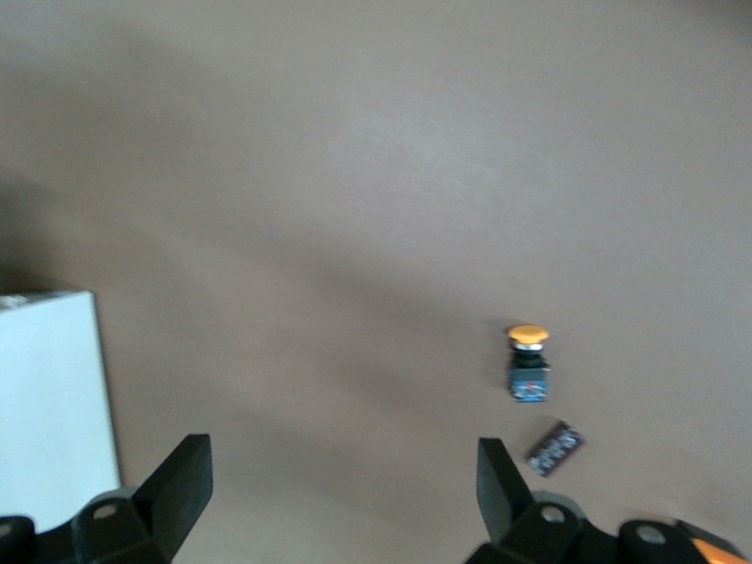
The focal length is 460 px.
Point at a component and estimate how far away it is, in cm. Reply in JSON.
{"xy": [552, 447], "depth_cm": 51.0}
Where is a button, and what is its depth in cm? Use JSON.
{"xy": [529, 366], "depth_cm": 49.4}
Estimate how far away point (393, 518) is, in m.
0.562
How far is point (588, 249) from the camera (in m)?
0.492
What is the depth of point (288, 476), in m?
0.563
